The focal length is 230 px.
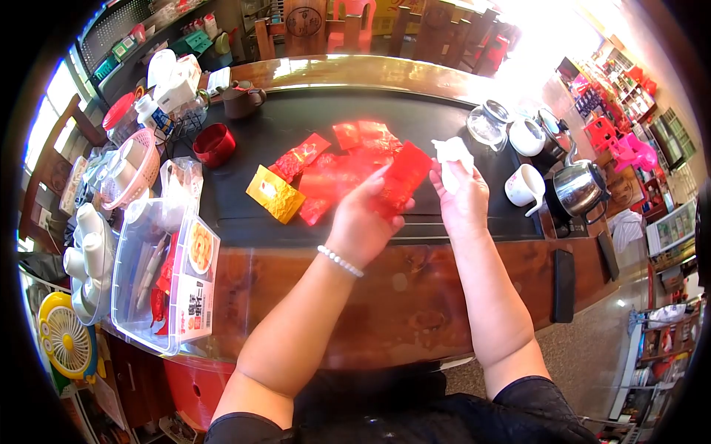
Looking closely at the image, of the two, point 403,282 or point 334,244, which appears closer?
point 334,244

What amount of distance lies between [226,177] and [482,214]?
0.459 m

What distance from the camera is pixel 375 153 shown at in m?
0.376

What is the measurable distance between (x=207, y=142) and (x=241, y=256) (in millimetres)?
259

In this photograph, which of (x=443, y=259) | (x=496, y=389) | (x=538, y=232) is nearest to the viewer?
(x=496, y=389)

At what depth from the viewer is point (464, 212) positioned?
0.286m

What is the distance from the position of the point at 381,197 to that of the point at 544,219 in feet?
1.320

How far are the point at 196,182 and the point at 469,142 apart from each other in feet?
1.922

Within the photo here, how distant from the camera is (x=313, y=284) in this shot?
0.260m

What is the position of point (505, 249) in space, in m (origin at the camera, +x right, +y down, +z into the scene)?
(0.261, 0.027, 0.374)

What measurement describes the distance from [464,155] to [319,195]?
0.750 ft

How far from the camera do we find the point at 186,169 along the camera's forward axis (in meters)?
0.327

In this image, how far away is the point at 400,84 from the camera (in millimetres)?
3709

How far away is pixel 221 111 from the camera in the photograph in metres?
0.457

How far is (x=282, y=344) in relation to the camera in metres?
0.223

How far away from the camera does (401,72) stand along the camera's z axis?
139.72 inches

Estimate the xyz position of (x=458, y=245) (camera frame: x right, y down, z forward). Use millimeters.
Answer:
(129, 15, 304)

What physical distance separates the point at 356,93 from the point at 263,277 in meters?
0.981

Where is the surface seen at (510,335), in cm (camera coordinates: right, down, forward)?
(19.4, 13.5, 24.2)

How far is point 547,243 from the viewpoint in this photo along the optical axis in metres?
0.389

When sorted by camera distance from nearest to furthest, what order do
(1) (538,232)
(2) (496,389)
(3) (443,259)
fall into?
(2) (496,389), (3) (443,259), (1) (538,232)
